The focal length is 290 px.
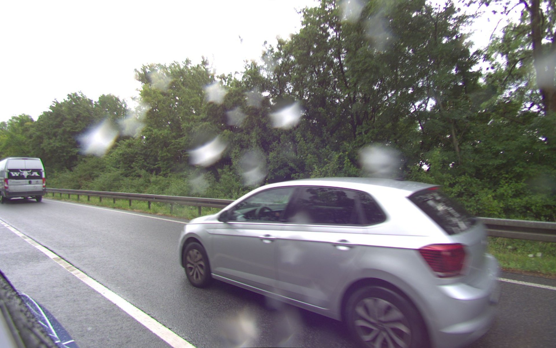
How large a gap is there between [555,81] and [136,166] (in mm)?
22228

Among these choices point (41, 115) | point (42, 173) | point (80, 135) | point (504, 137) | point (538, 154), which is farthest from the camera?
point (41, 115)

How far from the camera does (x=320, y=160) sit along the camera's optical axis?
38.2 ft

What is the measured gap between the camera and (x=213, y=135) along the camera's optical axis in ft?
53.9

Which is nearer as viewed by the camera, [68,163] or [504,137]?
[504,137]

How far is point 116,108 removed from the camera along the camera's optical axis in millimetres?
44343

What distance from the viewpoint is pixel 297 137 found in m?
12.6

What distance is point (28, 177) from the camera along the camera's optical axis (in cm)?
1702

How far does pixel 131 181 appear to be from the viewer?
68.9 feet

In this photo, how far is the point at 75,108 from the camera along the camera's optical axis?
32.9 metres

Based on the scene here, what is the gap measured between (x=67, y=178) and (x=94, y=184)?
7.37m

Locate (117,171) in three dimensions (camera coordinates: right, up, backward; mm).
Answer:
(-12066, 111, -22280)

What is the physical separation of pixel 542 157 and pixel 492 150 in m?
1.04

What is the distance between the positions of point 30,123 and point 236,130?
106 ft

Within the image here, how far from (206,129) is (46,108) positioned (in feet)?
89.2

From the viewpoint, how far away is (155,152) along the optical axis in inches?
797

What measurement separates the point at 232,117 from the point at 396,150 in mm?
10679

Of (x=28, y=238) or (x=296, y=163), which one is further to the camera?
(x=296, y=163)

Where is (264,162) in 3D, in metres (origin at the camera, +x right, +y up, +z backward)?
(-0.46, 0.49, -14.47)

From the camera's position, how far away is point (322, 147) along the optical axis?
462 inches

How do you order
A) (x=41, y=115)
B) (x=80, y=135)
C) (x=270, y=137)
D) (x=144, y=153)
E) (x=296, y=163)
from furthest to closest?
(x=41, y=115)
(x=80, y=135)
(x=144, y=153)
(x=270, y=137)
(x=296, y=163)

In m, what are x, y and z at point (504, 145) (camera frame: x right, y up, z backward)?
(5.91, 0.68, -7.40)

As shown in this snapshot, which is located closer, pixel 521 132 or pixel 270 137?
pixel 521 132
